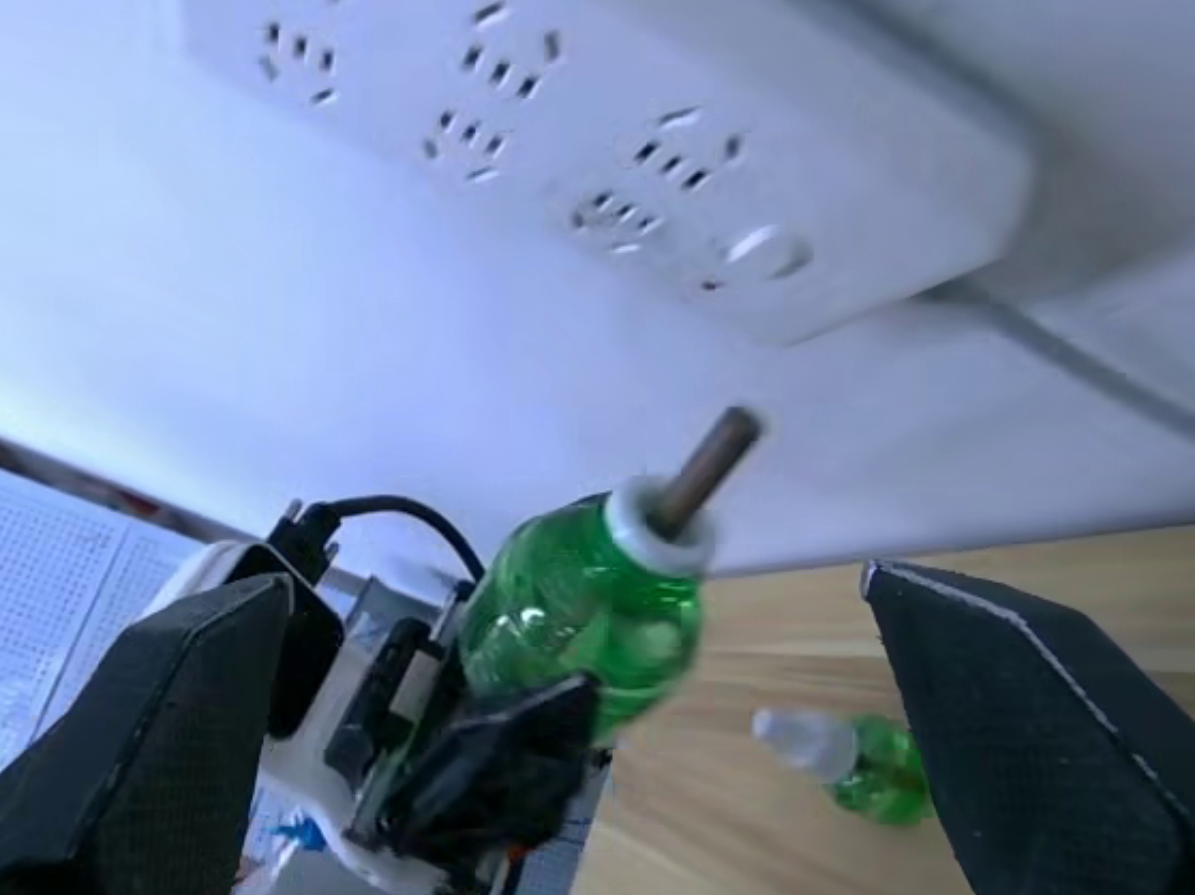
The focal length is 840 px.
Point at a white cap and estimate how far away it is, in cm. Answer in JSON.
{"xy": [817, 744], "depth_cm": 32.8}
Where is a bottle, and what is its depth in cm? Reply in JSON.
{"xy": [864, 756], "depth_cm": 33.4}
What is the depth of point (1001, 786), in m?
0.076
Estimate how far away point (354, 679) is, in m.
0.239
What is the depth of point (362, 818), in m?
0.231
